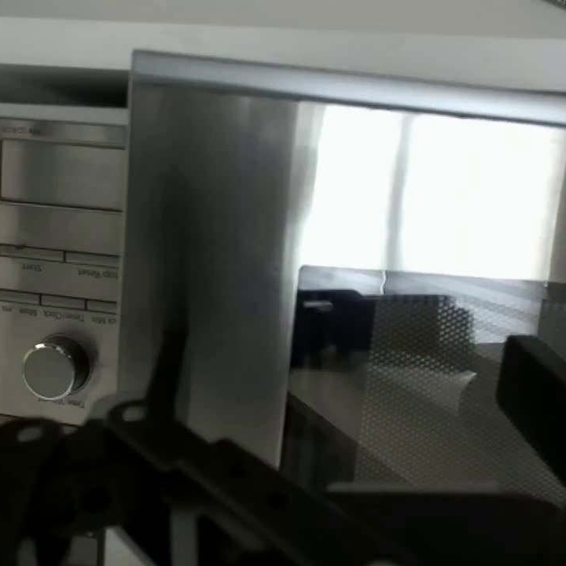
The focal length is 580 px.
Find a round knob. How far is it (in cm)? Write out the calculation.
Location: (56, 360)
Edges: (26, 385), (84, 350)
Span in pixels = √((84 - 26)² + (385 - 350)²) = 68 px
True span ≈ 3.1 cm
Distance = focal length × true span / span in pixels = 580 × 3.1 / 68 = 26.4 cm
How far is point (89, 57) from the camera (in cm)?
24.9
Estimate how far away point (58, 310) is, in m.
0.281
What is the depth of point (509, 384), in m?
0.152
